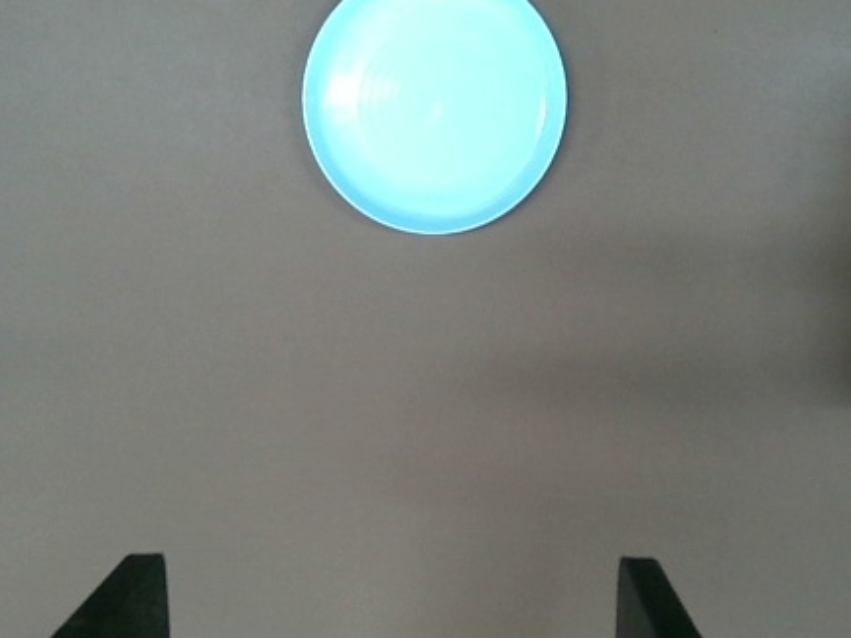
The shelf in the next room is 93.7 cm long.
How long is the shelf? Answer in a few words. 93.7 cm
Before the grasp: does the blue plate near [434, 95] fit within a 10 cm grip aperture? No.
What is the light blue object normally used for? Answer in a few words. serving food
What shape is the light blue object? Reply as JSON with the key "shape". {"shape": "round"}
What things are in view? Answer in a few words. a plate, two gripper fingers, a grey surface
